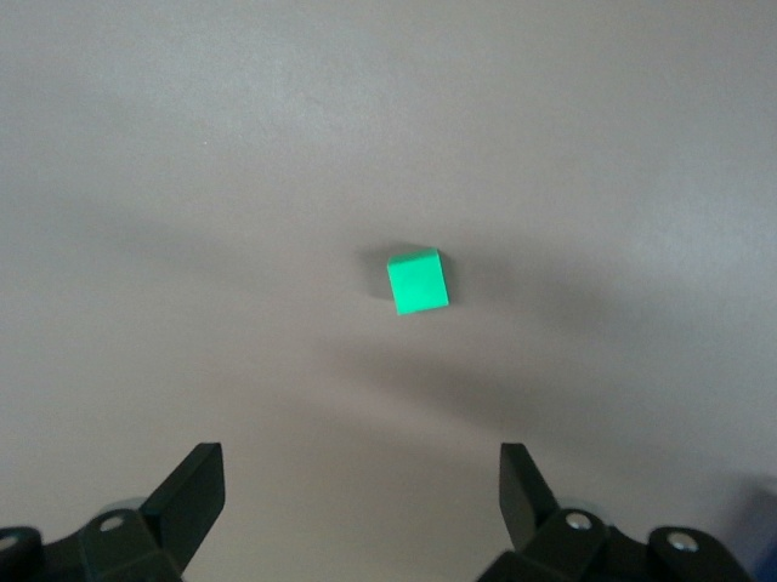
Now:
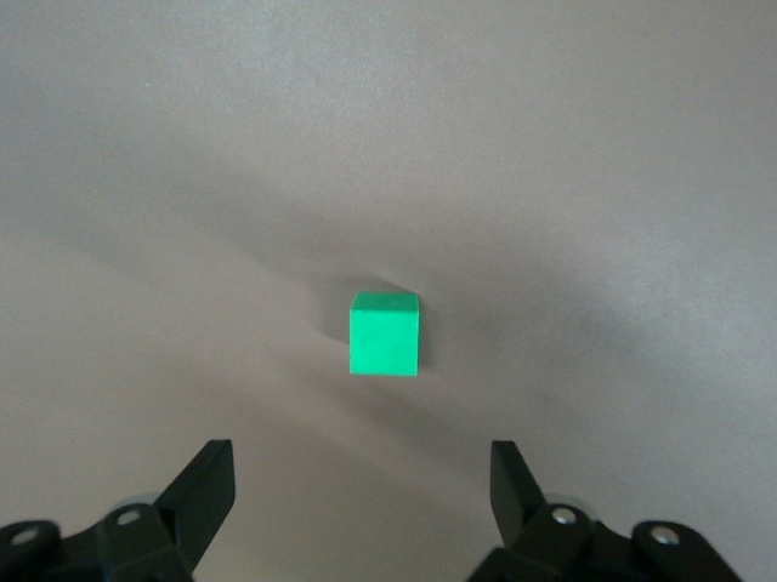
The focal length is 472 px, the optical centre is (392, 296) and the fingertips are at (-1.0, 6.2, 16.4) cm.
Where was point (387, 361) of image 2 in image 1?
[423, 298]
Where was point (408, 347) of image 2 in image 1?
[437, 283]
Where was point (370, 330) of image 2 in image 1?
[406, 276]
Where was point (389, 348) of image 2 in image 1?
[422, 287]
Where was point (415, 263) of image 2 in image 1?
[429, 224]
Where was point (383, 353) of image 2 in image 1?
[419, 292]
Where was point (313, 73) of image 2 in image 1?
[320, 102]
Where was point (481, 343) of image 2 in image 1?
[494, 277]
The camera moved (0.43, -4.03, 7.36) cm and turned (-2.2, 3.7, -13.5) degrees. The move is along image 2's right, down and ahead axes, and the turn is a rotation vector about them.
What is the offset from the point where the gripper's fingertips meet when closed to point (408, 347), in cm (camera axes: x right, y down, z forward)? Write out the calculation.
Match in image 1: (437, 283)
Lens distortion: small
Without the rotation = (437, 283) rotated by (2.2, -3.7, 13.5) degrees = (411, 272)
Disparity in y = 272 - 347 = -75 px
Pixels from centre = 272 - 296 = -24 px
Depth = (focal length * move down - pixels from centre * move ahead) / disparity = (472 * (-4.03) - (-24) * 7.36) / (-75) = (-1902.16 - (-176.64)) / (-75) = -1725.52 / (-75) = 23.0 cm
Right of the camera = (x - centre x) * depth / focal length = (408 - 392) * 23.0 / 472 = 0.8 cm
Down from the camera = (y - centre y) * depth / focal length = (347 - 296) * 23.0 / 472 = 2.5 cm
From the fingertips = (right, down, depth) - fingertips = (0.8, 2.5, 23.0) - (-1.0, 6.2, 16.4) = (1.8, -3.7, 6.6) cm
Between the fingers? no
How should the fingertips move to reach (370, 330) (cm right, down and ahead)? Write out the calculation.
Match in image 1: (406, 276)
Lens distortion: small
Without the rotation = (406, 276) rotated by (2.2, -3.7, 13.5) degrees = (382, 258)
Disparity in y = 258 - 330 = -72 px
Pixels from centre = 258 - 296 = -38 px
Depth = (focal length * move down - pixels from centre * move ahead) / disparity = (472 * (-4.03) - (-38) * 7.36) / (-72) = (-1902.16 - (-279.68)) / (-72) = -1622.48 / (-72) = 22.5 cm
Right of the camera = (x - centre x) * depth / focal length = (370 - 392) * 22.5 / 472 = -1.0 cm
Down from the camera = (y - centre y) * depth / focal length = (330 - 296) * 22.5 / 472 = 1.6 cm
From the fingertips = (right, down, depth) - fingertips = (-1.0, 1.6, 22.5) - (-1.0, 6.2, 16.4) = (0.0, -4.6, 6.1) cm
Between the fingers? no
